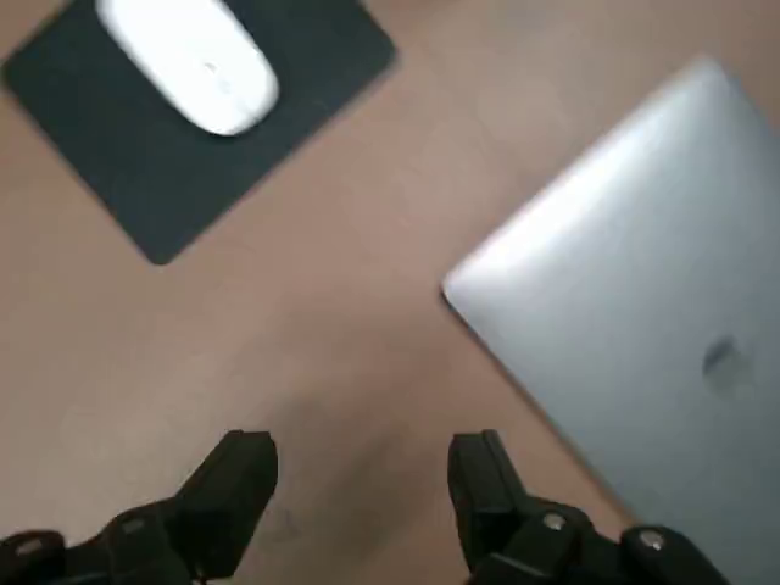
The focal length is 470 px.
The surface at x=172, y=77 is 2.2 centimeters above the tabletop.
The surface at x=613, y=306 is 0.0 centimeters above the tabletop.
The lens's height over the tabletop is 29.4 centimeters.
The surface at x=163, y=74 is 2.2 centimeters above the tabletop.
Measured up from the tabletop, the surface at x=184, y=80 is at 2.1 centimeters.
